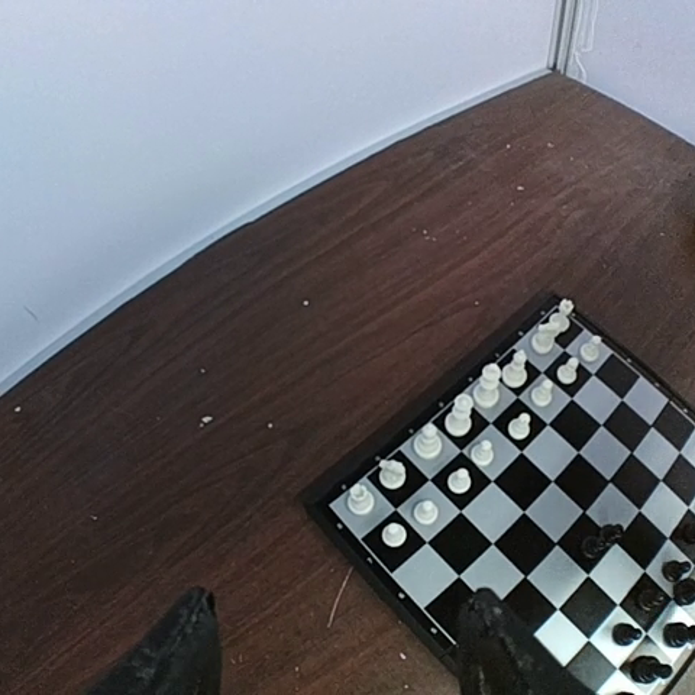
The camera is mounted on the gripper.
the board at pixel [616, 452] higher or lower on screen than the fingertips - higher
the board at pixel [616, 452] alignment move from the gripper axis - 21 centimetres right and 11 centimetres down
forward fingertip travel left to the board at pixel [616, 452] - 20 centimetres
